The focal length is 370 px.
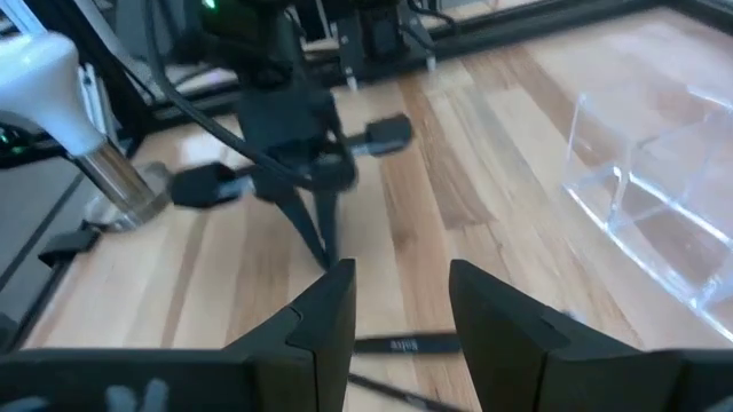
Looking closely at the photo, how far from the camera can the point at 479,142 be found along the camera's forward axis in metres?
0.362

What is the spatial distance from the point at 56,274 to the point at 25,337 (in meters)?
0.068

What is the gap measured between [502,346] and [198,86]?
609mm

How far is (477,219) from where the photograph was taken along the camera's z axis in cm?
29.7

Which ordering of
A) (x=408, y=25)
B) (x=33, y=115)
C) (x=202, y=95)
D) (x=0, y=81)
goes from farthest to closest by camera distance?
(x=202, y=95)
(x=408, y=25)
(x=33, y=115)
(x=0, y=81)

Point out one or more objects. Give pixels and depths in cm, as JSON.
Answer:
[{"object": "loose brushes", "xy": [410, 343], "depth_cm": 23.1}]

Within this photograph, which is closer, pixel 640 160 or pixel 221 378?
pixel 221 378

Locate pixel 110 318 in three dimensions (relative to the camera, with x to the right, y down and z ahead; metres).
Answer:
(-0.213, 0.092, 0.305)

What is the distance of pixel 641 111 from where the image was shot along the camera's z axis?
1.127 ft

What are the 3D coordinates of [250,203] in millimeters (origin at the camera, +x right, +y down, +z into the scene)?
(-118, -4, 371)

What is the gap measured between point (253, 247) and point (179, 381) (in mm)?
303

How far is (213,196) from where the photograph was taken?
279 millimetres

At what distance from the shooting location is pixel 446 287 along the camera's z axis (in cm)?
26.1

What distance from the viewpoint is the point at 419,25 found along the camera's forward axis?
0.503m

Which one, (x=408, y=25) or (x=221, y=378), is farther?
(x=408, y=25)

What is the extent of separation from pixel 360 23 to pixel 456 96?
0.160 m

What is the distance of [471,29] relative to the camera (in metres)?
0.507

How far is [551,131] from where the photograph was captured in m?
0.352
